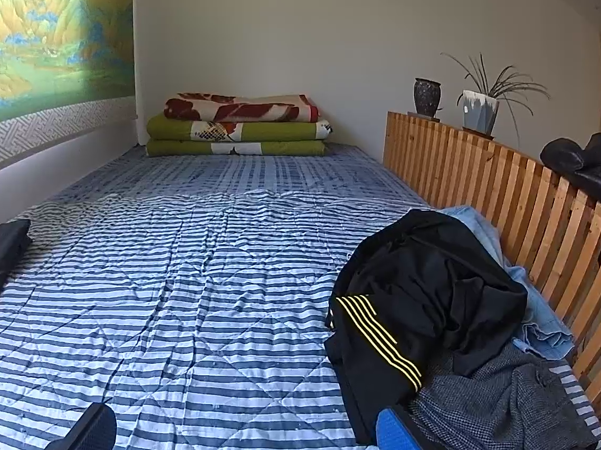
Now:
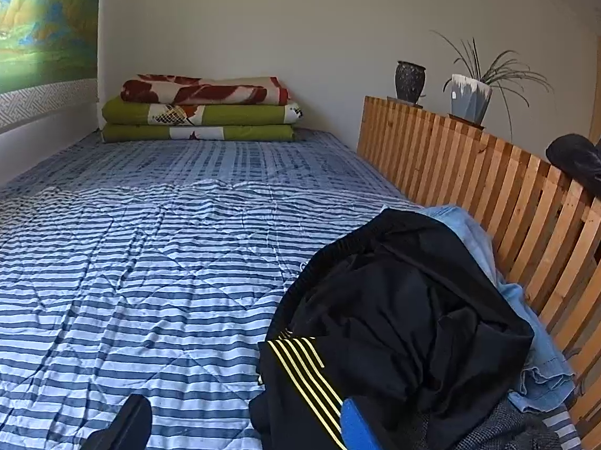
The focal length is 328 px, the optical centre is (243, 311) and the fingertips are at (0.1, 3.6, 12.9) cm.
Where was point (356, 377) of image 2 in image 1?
[398, 321]
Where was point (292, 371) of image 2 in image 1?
[355, 317]
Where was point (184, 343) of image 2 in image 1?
[266, 308]
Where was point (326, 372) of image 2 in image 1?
[378, 318]
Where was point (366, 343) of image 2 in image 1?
[404, 299]
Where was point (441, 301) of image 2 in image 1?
[455, 270]
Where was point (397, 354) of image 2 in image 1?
[426, 305]
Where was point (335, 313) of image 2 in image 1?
[379, 281]
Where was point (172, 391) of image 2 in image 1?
[263, 339]
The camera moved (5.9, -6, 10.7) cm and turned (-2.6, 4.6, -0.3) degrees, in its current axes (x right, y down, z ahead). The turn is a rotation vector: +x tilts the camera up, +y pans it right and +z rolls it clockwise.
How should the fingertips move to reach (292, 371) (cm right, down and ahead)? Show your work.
In image 1: (355, 317)
Lens distortion: small
Corrected for the turn = (355, 317) rotated by (2.6, -4.6, 0.3) degrees = (326, 303)
Parallax in y = 303 - 371 = -68 px
Pixels from centre = 303 - 311 = -8 px
Depth = (focal length * move down - pixels from centre * move ahead) / parallax = (328 * (-6) - (-8) * 10.7) / (-68) = (-1968 - (-85.6)) / (-68) = -1882.4 / (-68) = 27.7 cm
Right of the camera = (x - centre x) * depth / focal length = (292 - 243) * 27.7 / 328 = 4.1 cm
Down from the camera = (y - centre y) * depth / focal length = (371 - 311) * 27.7 / 328 = 5.1 cm
From the fingertips = (right, down, depth) - fingertips = (4.1, 5.1, 27.7) - (0.1, 3.6, 12.9) = (4.0, 1.5, 14.8) cm
If I closed now, would that point be between the fingertips? no
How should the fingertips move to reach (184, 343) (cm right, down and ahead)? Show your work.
In image 1: (266, 308)
Lens distortion: small
Corrected for the turn = (266, 308) rotated by (2.6, -4.6, 0.3) degrees = (240, 293)
Parallax in x = 240 - 184 = 56 px
Pixels from centre = 240 - 243 = -3 px
Depth = (focal length * move right - pixels from centre * move ahead) / parallax = (328 * 5.9 - (-3) * 10.7) / 56 = (1935.2 - (-32.1)) / 56 = 1967.3 / 56 = 35.1 cm
Right of the camera = (x - centre x) * depth / focal length = (184 - 243) * 35.1 / 328 = -6.3 cm
Down from the camera = (y - centre y) * depth / focal length = (343 - 311) * 35.1 / 328 = 3.4 cm
From the fingertips = (right, down, depth) - fingertips = (-6.3, 3.4, 35.1) - (0.1, 3.6, 12.9) = (-6.4, -0.2, 22.2) cm
If I closed now, would that point be between the fingertips? no
